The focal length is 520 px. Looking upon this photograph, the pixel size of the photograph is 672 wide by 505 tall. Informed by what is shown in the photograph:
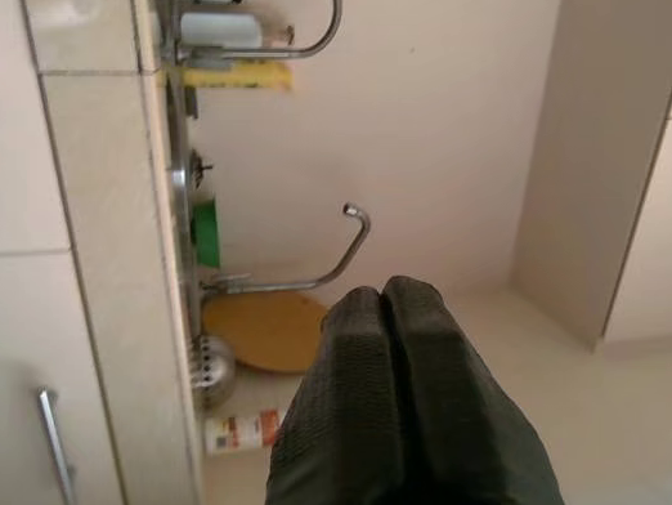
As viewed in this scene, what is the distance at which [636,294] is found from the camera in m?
1.020

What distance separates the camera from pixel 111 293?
48.5 cm

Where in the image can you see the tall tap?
[321,281]

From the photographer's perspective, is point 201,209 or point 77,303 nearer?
point 77,303

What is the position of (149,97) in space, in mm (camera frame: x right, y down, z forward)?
(-152, -126, 431)

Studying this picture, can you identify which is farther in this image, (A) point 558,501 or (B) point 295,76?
(B) point 295,76

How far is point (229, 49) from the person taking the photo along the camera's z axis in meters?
0.890

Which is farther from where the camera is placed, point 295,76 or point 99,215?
point 295,76

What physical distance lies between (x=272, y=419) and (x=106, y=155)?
46.8 cm

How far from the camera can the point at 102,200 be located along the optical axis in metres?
0.451

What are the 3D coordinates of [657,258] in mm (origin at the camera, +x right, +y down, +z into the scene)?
(613, 11, 996)

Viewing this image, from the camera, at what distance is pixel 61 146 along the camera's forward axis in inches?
16.78

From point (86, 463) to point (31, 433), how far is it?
66 mm

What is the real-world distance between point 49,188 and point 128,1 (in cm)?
16.3

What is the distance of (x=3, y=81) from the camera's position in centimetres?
39.8

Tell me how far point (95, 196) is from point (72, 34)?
0.127m

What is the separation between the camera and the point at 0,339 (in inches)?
18.61

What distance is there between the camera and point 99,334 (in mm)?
496
